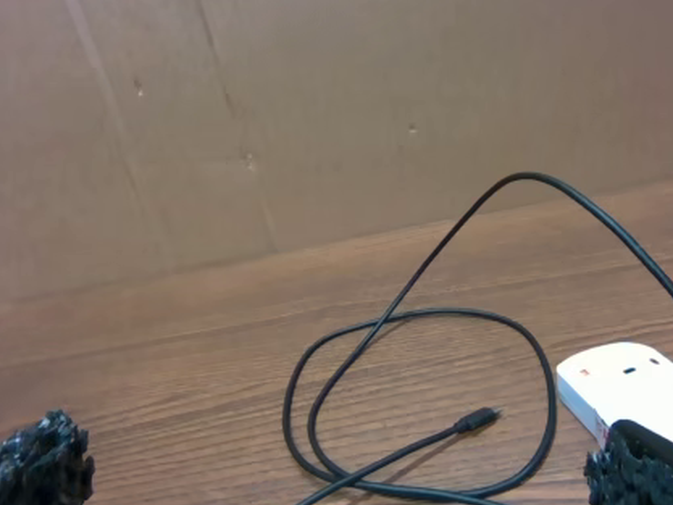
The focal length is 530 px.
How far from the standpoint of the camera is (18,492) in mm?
75

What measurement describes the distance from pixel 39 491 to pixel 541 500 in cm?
26.7

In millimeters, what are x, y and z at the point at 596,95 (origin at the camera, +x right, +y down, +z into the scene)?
(278, -168, 551)

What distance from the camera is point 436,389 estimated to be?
1.220 ft

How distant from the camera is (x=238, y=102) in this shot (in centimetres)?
59.1

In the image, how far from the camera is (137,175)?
63.8 cm

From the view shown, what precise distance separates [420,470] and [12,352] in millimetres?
502

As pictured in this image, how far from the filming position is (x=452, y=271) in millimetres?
512

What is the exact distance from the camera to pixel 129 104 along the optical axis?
0.604 meters

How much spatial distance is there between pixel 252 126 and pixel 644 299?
43.1cm

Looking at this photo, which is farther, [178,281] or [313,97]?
[178,281]

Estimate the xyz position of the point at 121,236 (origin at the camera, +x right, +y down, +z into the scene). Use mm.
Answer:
(-274, -21, 674)

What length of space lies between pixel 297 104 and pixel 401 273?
222 millimetres

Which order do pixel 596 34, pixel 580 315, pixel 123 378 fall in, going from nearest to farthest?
pixel 580 315 < pixel 123 378 < pixel 596 34

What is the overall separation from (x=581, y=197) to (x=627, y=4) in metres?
0.367

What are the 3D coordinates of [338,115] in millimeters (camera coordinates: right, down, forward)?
(2, -153, 586)

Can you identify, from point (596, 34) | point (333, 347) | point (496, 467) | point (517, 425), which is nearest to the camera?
point (496, 467)

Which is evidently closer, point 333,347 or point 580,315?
point 580,315

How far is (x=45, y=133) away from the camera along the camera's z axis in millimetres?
627

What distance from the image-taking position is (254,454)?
359mm

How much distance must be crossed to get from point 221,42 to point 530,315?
42.1 centimetres

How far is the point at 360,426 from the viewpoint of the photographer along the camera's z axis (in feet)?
1.174
